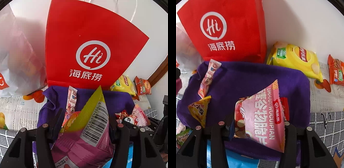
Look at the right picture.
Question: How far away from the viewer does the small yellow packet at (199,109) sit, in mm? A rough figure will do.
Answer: 135 millimeters

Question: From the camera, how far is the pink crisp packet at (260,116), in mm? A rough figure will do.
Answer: 71 millimeters

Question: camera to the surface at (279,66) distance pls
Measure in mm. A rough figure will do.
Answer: 200 millimeters

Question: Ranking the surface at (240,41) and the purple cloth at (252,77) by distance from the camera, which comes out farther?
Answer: The purple cloth at (252,77)

